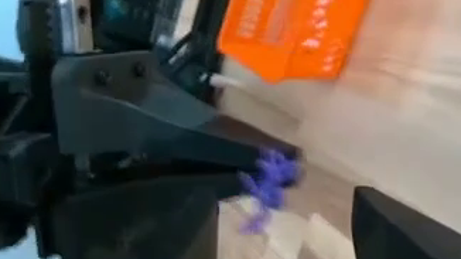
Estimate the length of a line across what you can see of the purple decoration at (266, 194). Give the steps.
Physical size ~ 1.5 cm
Edges: (242, 182), (282, 203)
Size in the image = sqrt((282 - 242)**2 + (203 - 182)**2) = 45 px
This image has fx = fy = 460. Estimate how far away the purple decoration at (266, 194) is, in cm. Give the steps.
Distance = focal length * physical size / size in the image = 460 * 1.5 / 45 = 15.3 cm
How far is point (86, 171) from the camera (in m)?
0.167
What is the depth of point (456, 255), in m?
0.070
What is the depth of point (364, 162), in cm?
30.5
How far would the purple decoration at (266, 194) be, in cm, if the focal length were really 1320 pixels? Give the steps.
Distance = focal length * physical size / size in the image = 1320 * 1.5 / 45 = 44.0 cm
